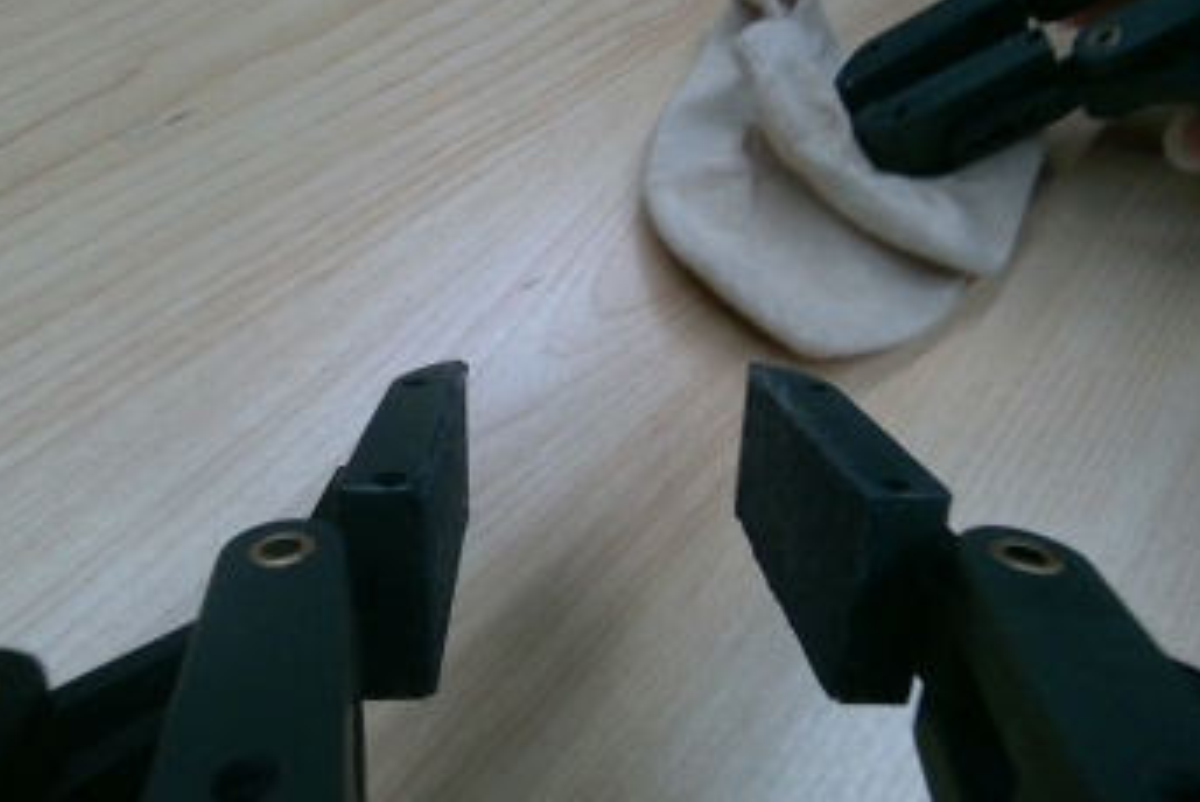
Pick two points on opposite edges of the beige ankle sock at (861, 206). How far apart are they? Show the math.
Actual span ≈ 8.2 cm
Edge pixels: (688, 83), (967, 282)
Span in the image = sqrt((967 - 688)^2 + (282 - 83)^2) = 343 px
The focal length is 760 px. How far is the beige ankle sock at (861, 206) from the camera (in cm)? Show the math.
Distance from the camera = focal length * actual span / span in the image = 760 * 8.2 / 343 = 18.2 cm
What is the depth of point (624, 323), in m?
0.162
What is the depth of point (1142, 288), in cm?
18.0
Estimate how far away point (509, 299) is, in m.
0.164
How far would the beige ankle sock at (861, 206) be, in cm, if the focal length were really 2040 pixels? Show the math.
Distance from the camera = focal length * actual span / span in the image = 2040 * 8.2 / 343 = 48.8 cm
